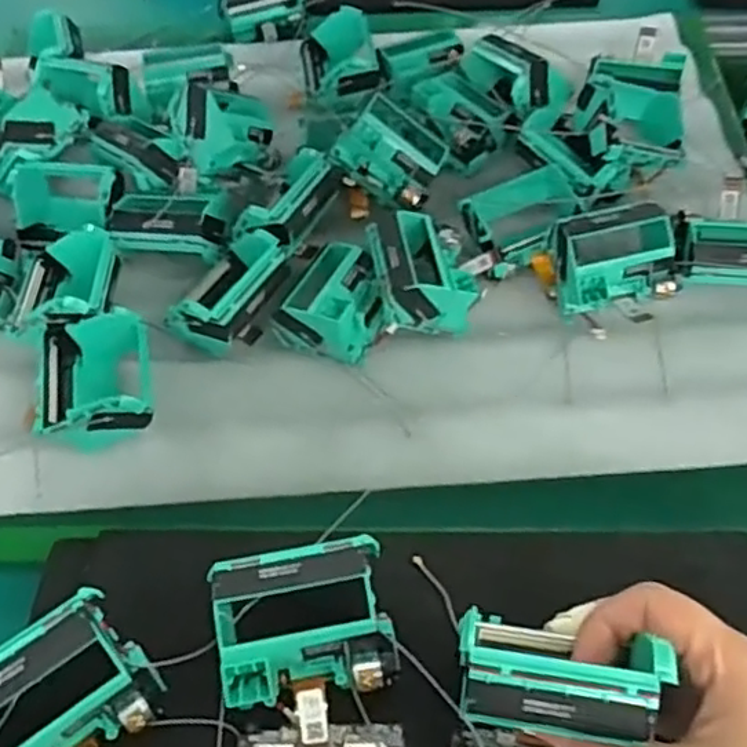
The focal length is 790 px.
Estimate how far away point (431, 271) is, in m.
0.451
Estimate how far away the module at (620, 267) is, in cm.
47.5
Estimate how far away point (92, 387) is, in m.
0.427
